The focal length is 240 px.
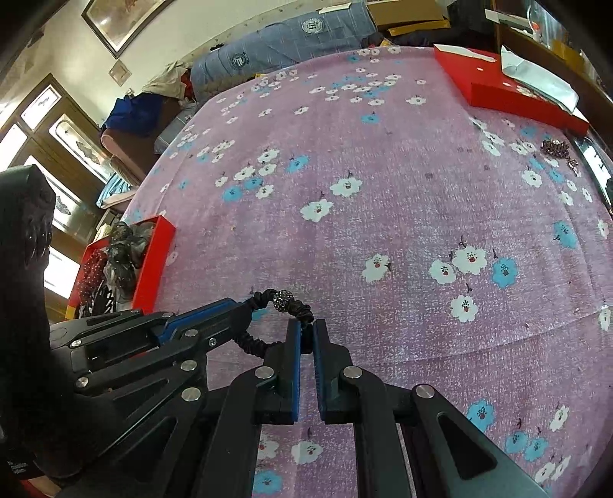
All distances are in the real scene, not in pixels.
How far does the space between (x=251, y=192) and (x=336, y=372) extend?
20.8 cm

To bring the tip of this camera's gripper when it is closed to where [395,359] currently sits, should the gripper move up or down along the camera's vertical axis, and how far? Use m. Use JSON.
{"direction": "down", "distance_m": 0.021}

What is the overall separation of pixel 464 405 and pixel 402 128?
25.7 cm

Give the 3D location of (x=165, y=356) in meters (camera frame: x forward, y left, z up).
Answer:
(0.084, 0.059, -0.040)

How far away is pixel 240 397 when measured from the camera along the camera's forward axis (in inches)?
2.56

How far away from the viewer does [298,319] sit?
0.408ft

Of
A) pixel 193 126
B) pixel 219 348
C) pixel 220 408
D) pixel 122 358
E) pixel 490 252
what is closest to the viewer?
pixel 220 408

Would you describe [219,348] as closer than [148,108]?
Yes

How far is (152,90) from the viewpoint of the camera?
112.4cm

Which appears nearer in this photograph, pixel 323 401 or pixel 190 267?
pixel 323 401

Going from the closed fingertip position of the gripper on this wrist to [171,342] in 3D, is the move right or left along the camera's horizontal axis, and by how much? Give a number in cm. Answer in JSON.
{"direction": "left", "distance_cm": 6.3}

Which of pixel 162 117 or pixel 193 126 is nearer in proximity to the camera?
pixel 193 126

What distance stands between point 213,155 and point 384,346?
34.3 cm

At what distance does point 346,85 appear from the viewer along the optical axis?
0.293 metres

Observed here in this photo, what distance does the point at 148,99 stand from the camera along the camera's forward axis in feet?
3.691

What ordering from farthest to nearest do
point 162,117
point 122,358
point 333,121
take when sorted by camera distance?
point 162,117, point 333,121, point 122,358

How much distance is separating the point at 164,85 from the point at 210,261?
1952 millimetres

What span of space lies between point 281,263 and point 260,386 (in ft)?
0.399

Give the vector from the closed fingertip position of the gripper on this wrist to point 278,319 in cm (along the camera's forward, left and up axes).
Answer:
(3.6, 1.9, -0.3)

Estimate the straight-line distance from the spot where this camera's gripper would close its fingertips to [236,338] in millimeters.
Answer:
44

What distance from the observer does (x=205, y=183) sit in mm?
285

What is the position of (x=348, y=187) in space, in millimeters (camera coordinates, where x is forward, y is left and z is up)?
(196, -40, 67)

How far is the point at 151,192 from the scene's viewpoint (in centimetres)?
35.4

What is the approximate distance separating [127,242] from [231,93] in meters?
0.472

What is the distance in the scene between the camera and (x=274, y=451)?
0.122 metres

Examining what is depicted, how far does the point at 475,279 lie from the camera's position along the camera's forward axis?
126 mm

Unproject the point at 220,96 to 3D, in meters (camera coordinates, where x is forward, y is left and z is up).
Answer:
(0.480, 0.219, 0.445)
